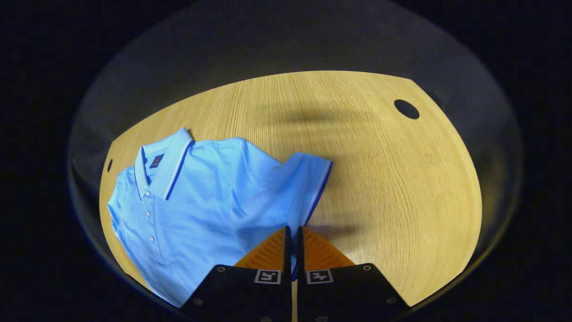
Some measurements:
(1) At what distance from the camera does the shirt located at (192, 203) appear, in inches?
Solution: About 6.1 inches.
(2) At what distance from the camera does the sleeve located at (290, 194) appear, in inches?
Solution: About 5.7 inches.
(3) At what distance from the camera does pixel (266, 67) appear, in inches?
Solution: About 9.2 inches.
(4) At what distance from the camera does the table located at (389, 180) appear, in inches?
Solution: About 5.3 inches.
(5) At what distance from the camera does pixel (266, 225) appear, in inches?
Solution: About 5.3 inches.
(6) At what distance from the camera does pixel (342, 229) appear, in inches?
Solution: About 4.7 inches.
